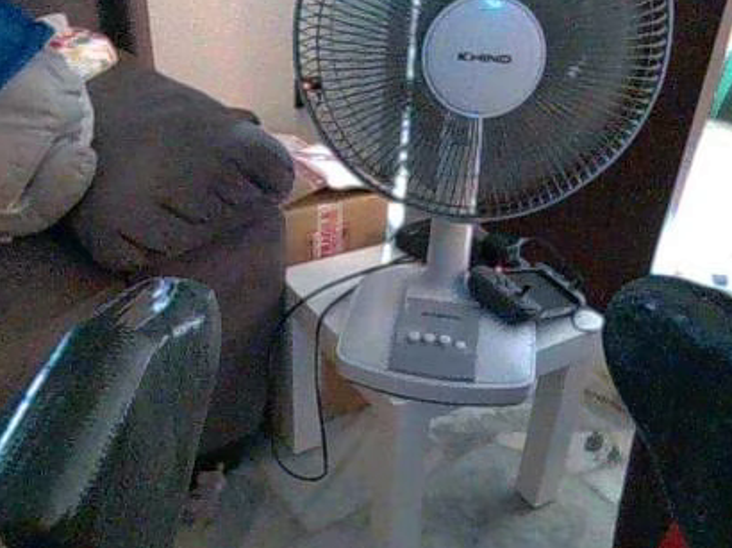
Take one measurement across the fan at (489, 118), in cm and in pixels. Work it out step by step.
Real span ≈ 31.6 cm
Edge pixels: (313, 118), (645, 118)
Apparent span = 645 - 313 = 332 px
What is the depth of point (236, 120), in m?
0.951
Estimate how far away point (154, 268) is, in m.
0.870
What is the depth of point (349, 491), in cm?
112.4
